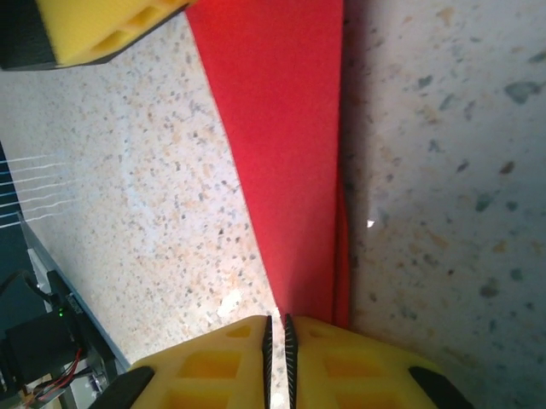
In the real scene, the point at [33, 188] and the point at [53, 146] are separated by 17 centimetres, point to point.
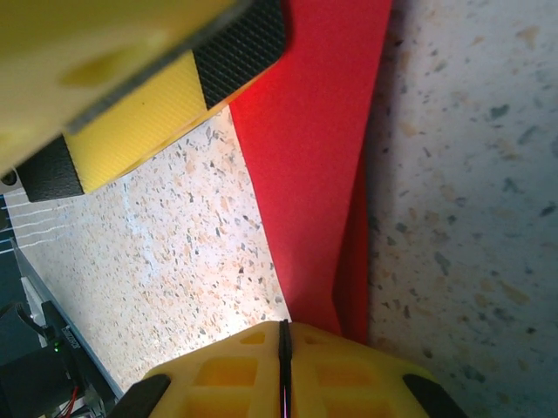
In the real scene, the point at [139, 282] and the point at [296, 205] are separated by 13 centimetres, point to point.
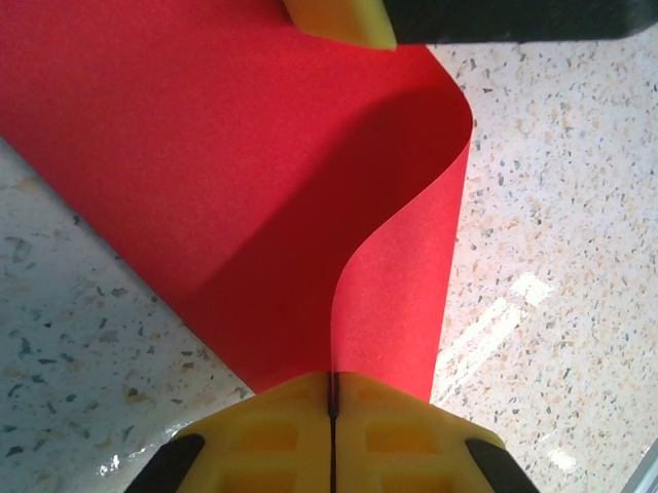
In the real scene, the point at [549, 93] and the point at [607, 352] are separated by 13 centimetres, point to point.
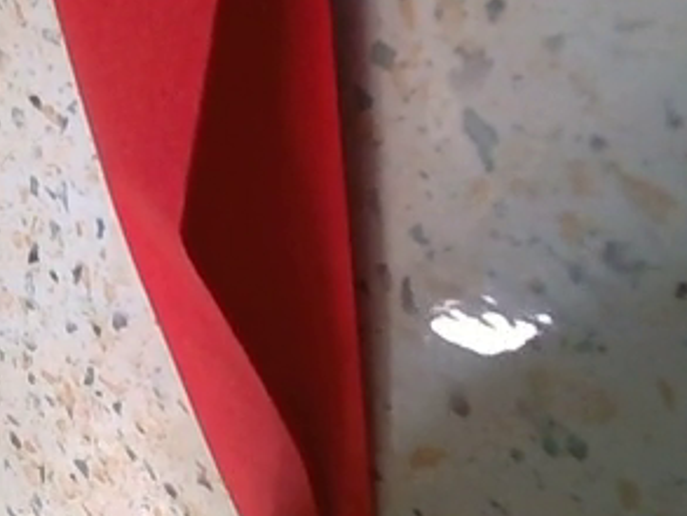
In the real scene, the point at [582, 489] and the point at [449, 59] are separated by 3 centimetres, point to point.
